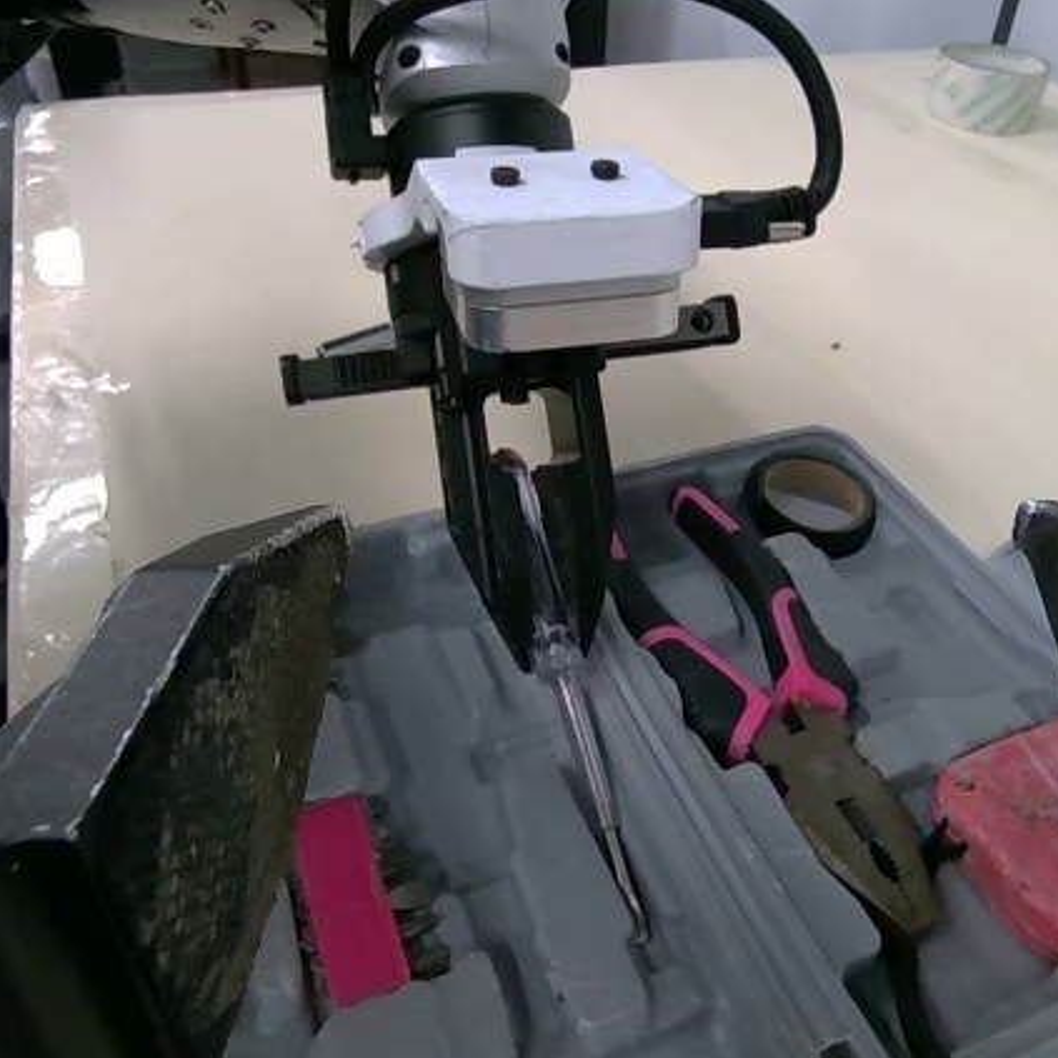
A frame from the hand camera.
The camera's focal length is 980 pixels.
Which sits in front relative to the camera, the black tape roll at (799,491) or the tool case at (759,976)?
Answer: the tool case
Grasp planning: width of the black tape roll at (799,491)?
Answer: roughly 4.3 cm
What is the distance between the tool case at (759,976) and the black tape roll at (799,491), measured point to point?
Answer: roughly 16.5 cm
